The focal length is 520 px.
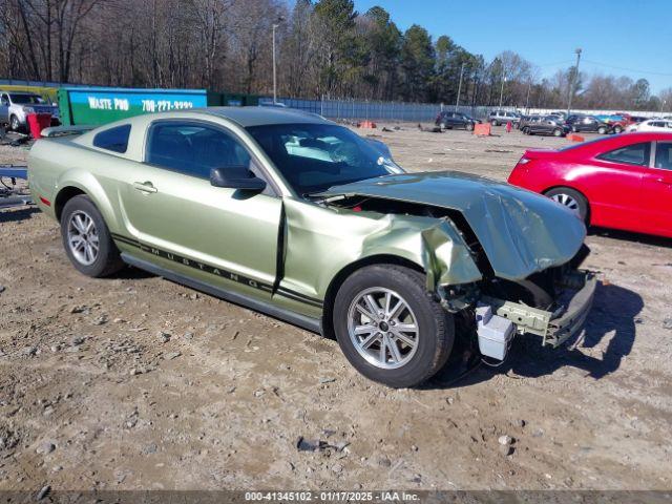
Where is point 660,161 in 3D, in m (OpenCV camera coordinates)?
(4.00, -1.12, 6.38)

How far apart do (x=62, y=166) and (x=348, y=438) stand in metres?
3.79

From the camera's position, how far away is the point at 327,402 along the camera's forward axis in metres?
3.12

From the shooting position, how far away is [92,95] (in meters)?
14.9

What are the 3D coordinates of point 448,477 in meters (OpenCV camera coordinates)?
(0.55, 1.10, 2.54)

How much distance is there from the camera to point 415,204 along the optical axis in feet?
11.4

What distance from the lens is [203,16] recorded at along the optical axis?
64688 millimetres

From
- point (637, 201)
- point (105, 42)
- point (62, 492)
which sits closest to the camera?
point (62, 492)

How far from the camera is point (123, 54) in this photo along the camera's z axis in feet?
219

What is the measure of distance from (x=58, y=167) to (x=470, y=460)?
4.41 m

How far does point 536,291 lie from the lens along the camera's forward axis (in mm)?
3203

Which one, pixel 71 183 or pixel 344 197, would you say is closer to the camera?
pixel 344 197

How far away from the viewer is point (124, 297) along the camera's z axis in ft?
14.9

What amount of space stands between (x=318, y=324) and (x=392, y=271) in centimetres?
70

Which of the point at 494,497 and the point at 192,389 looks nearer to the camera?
the point at 494,497

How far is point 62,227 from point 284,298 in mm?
2716

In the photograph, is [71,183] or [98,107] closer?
[71,183]

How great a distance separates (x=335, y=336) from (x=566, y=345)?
5.72ft

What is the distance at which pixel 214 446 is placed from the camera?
2705 millimetres

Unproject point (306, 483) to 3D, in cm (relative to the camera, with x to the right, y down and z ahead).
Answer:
(-14, 111, 248)

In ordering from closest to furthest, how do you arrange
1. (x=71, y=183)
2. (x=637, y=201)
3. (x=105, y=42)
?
(x=71, y=183) → (x=637, y=201) → (x=105, y=42)

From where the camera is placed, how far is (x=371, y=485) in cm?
247

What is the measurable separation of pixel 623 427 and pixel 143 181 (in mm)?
3782
